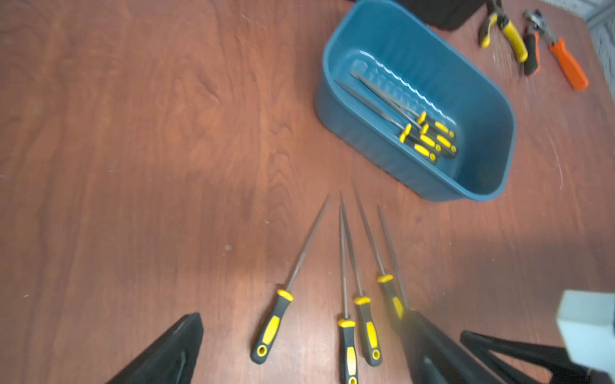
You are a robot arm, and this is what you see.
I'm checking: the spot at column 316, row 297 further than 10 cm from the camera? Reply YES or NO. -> YES.
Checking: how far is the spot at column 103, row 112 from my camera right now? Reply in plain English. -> It's 21.4 cm away.
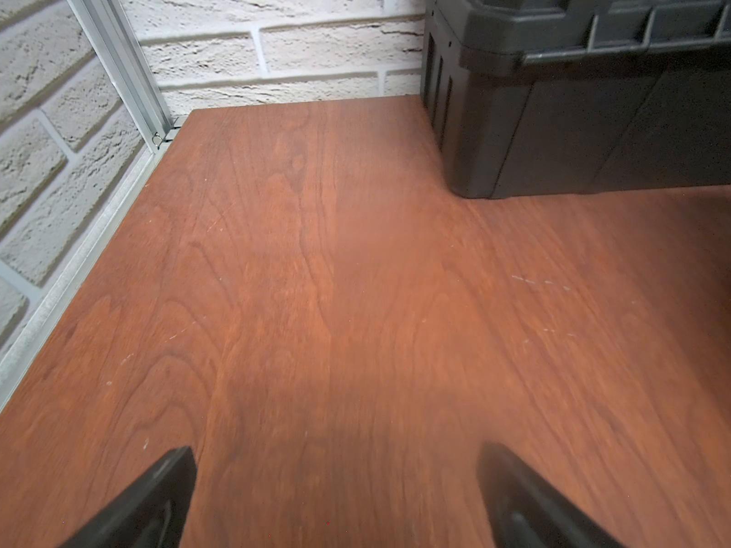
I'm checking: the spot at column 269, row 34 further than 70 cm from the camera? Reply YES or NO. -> NO.
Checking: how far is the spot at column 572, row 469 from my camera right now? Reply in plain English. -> It's 14.7 cm away.
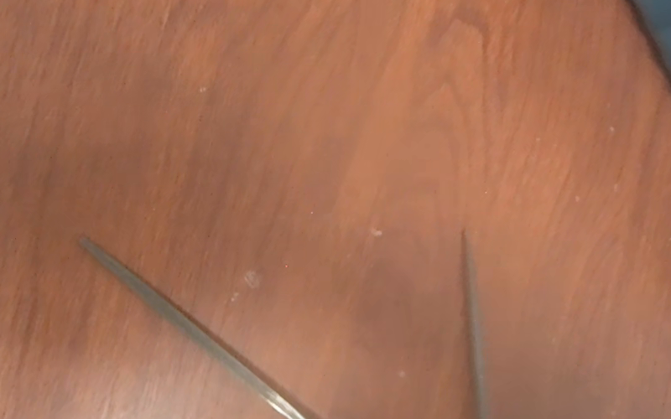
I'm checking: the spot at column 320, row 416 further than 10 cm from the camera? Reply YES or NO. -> YES.
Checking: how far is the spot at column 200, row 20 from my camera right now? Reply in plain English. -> It's 16.5 cm away.
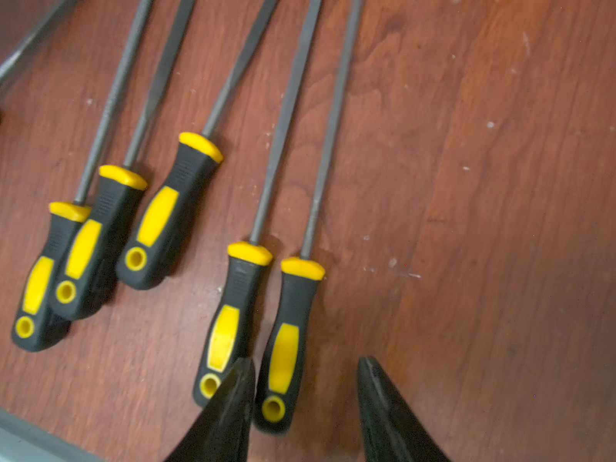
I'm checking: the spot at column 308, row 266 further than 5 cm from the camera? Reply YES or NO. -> YES.
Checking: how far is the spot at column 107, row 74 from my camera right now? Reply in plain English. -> It's 12.0 cm away.
